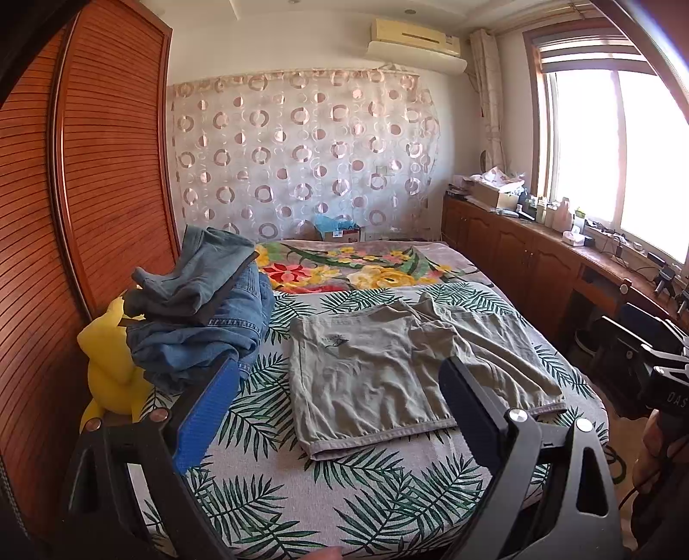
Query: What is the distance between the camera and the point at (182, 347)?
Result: roughly 28.0 centimeters
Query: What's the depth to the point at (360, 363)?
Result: roughly 35.7 centimeters
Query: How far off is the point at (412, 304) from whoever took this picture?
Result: roughly 50.8 centimeters
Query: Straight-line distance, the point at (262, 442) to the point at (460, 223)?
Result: roughly 218.8 centimeters
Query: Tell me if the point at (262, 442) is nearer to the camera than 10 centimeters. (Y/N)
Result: N
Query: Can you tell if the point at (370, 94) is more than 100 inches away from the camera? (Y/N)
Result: N
